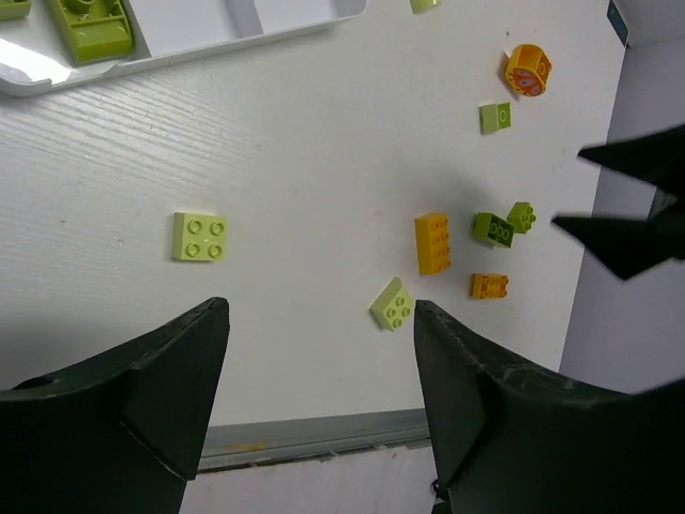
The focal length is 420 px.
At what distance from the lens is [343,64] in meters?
0.37

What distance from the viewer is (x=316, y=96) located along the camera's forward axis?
1.168 feet

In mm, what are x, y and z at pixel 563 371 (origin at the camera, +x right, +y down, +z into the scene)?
(448, 215, 815)

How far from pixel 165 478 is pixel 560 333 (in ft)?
2.63

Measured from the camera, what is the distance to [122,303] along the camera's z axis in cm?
28.1

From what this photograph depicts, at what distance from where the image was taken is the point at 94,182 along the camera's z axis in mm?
261

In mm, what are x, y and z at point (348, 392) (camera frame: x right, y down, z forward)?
(14, 134, 430)

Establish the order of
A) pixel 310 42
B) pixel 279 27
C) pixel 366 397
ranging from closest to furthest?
pixel 279 27
pixel 310 42
pixel 366 397

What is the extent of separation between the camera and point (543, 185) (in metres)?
0.64

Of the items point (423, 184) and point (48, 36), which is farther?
point (423, 184)

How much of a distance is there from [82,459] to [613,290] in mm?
904

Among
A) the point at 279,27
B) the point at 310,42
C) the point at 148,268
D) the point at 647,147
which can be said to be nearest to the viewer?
the point at 148,268

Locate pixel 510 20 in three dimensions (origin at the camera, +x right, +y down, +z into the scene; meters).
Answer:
(0.221, -0.302, 0.523)

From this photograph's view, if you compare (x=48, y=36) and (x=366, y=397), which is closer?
(x=48, y=36)

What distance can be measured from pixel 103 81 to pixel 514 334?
610 millimetres

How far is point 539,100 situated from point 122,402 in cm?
66.9

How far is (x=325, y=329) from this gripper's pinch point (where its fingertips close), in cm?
25.4

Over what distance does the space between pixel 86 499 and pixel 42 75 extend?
0.25 m

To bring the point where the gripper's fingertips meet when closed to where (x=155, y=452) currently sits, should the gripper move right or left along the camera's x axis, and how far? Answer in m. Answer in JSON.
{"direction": "left", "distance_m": 0.034}

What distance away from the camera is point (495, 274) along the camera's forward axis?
0.58 metres

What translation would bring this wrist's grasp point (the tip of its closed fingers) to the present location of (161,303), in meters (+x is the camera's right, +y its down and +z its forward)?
(-0.118, 0.013, 0.148)

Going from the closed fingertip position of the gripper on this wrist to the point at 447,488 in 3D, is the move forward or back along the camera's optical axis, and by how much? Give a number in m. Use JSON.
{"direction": "back", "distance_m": 0.046}

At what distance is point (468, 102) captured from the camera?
1.609ft

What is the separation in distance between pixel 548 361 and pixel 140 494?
0.79 metres

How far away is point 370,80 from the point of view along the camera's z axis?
0.39m

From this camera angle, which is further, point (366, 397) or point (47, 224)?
point (366, 397)

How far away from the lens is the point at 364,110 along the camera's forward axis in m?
0.39
